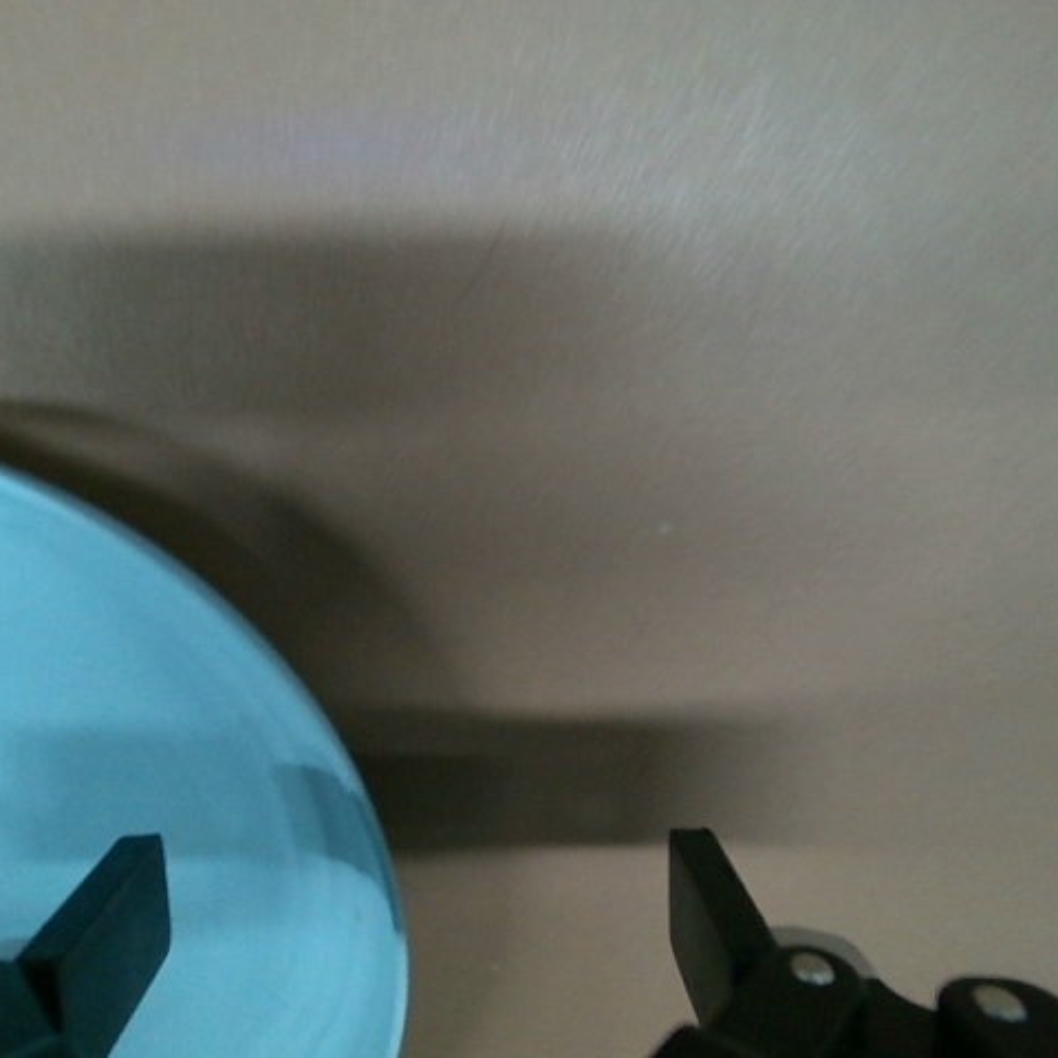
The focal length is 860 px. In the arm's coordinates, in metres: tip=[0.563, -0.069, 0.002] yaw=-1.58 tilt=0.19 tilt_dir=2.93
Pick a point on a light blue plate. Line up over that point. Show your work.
Light blue plate: pixel (9, 688)
Where the gripper would land: (423, 824)
Offset right in the image ~ -0.076 m
Offset up in the image ~ 0.031 m
Image right, in the arm's axes = (cos(yaw), sin(yaw)) = (cos(-1.58), sin(-1.58)) = (-0.009, -1.000)
Image up, in the arm's axes = (-sin(yaw), cos(yaw)) = (1.000, -0.009)
Move = offset right * image right + offset up * image up = -0.076 * (-0.009, -1.000) + 0.031 * (1.000, -0.009) = (0.032, 0.076) m
New position = tip + move = (0.563, -0.069) + (0.032, 0.076) = (0.595, 0.007) m
Distance to move = sqrt(0.032**2 + 0.076**2) = 0.082 m
Lined up to begin with (within 0.02 m)? 0.082 >= 0.02, so no
